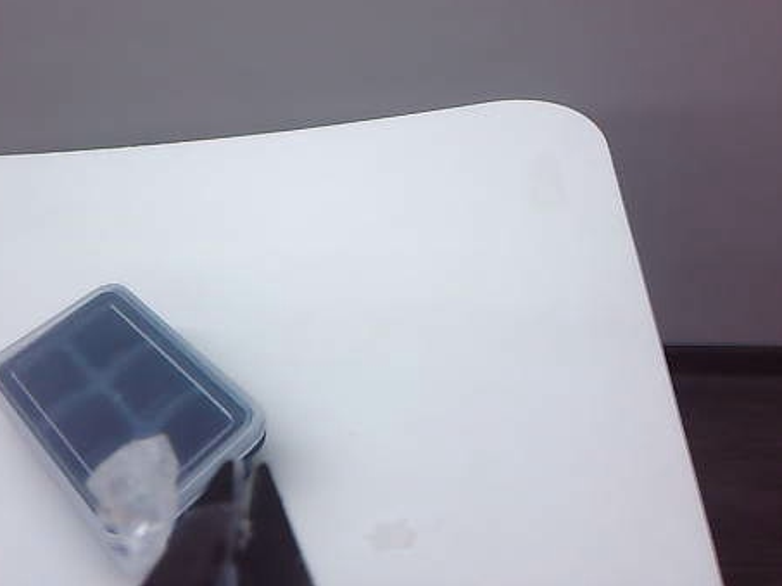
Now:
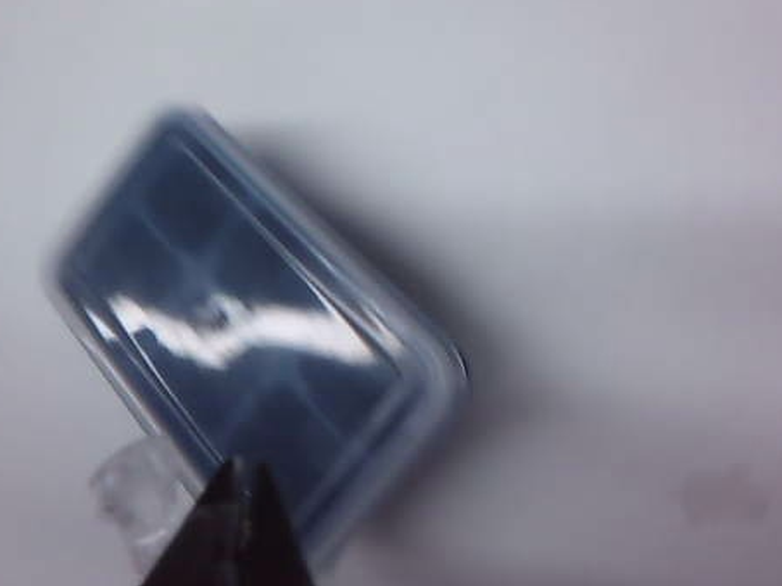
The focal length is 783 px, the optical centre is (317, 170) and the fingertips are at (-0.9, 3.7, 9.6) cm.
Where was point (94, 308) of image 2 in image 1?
[17, 399]
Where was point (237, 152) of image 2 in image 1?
[150, 308]
